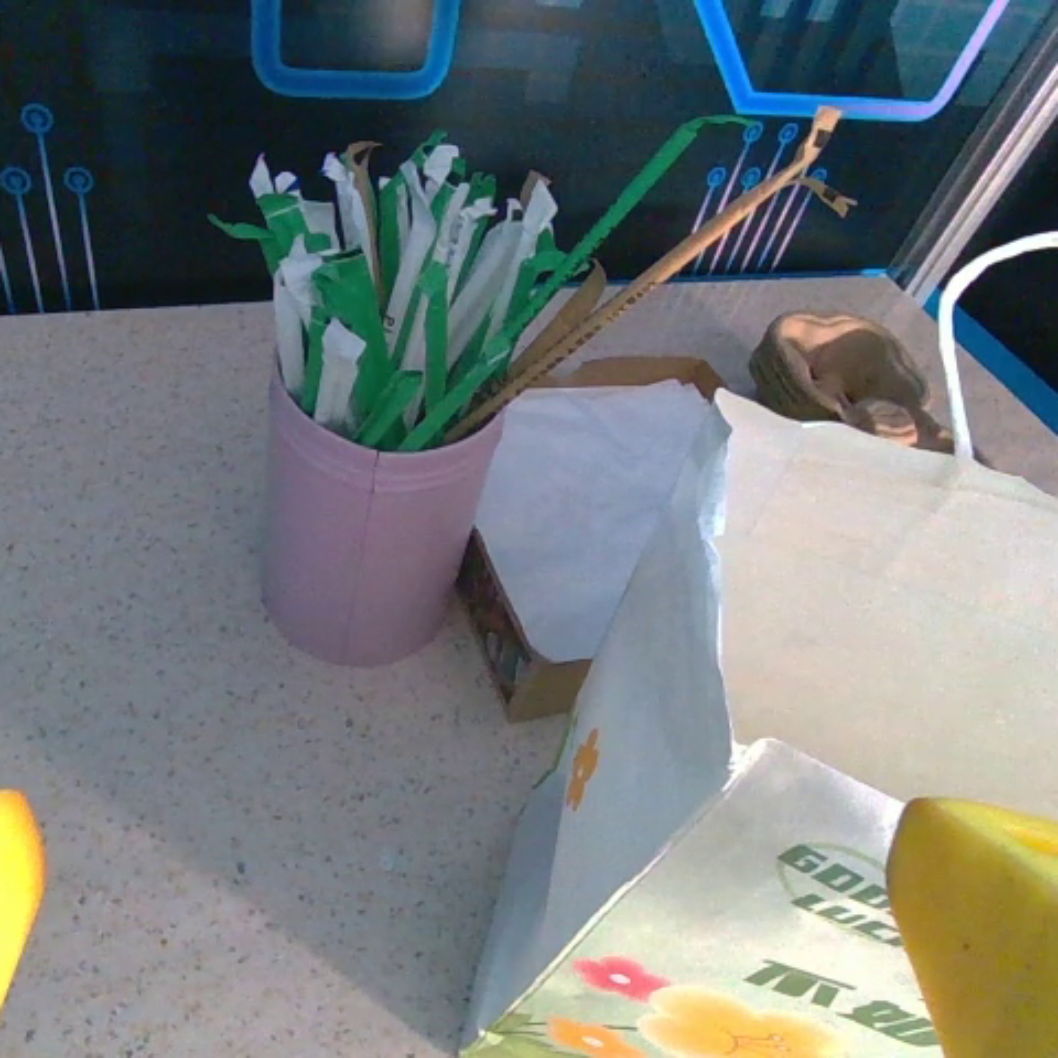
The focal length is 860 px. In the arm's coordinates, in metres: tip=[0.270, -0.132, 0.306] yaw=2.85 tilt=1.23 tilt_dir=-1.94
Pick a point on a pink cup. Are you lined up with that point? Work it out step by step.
Pink cup: pixel (369, 527)
Where the gripper would land if it went straight down: below the image
Offset right in the image ≈ -0.004 m
Offset up in the image ≈ 0.211 m
Image right, in the arm's axes = (cos(yaw), sin(yaw)) = (cos(2.85), sin(2.85)) = (-0.958, 0.287)
Image up, in the arm's axes = (-sin(yaw), cos(yaw)) = (-0.287, -0.958)
Move = offset right × image right + offset up × image up = -0.004 × (-0.958, 0.287) + 0.211 × (-0.287, -0.958) = (-0.057, -0.203) m
Target = tip + move = (0.270, -0.132) + (-0.057, -0.203) = (0.213, -0.335) m
Distance to move = √((-0.057)² + (-0.203)²) = 0.211 m
Lined up (within 0.02 m)? 0.211 ≥ 0.02, so no
